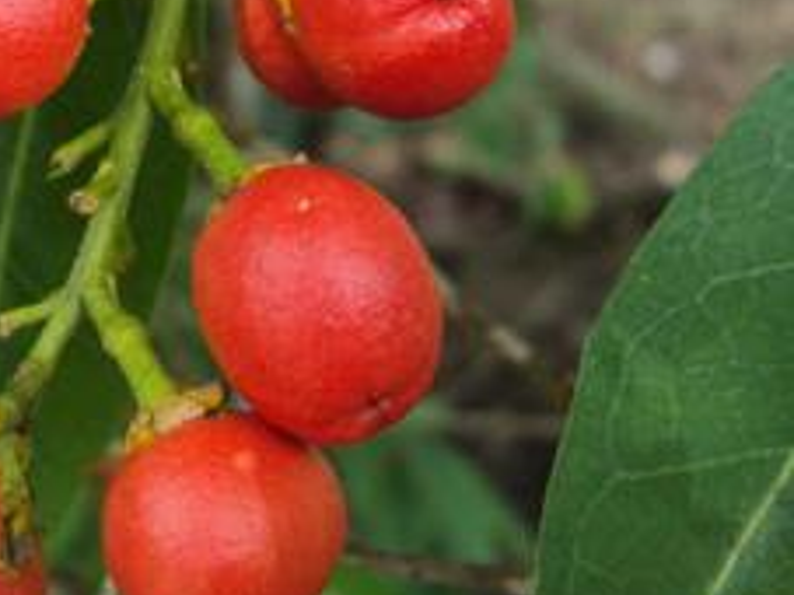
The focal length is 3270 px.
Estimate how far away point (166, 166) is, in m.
0.205
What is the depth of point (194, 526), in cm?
17.0
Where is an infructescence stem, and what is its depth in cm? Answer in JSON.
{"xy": [138, 99], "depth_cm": 18.7}
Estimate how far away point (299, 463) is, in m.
0.175
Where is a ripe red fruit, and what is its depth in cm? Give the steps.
Position in the image: (320, 302)
Opposite edges: (253, 176), (379, 428)
Apparent size = sqrt((379 - 253)**2 + (428 - 176)**2) = 282 px
Actual size ~ 1.5 cm
Distance = focal length * actual size / apparent size = 3270 * 1.5 / 282 = 17.4 cm
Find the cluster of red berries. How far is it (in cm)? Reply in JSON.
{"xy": [22, 33], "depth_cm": 17.1}
